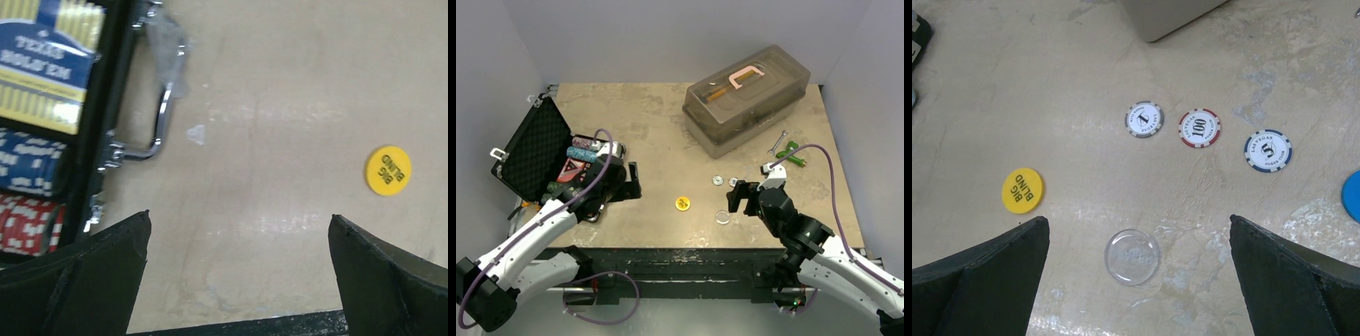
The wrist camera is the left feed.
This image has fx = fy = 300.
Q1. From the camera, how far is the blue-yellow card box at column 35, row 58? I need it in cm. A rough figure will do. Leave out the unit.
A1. 22

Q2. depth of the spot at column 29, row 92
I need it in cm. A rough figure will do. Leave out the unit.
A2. 22

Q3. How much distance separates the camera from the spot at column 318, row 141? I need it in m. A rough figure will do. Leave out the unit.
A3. 0.28

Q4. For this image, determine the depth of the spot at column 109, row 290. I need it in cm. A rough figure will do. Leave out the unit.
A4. 11

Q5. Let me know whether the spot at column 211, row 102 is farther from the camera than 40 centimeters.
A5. No

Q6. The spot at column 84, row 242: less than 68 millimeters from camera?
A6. No

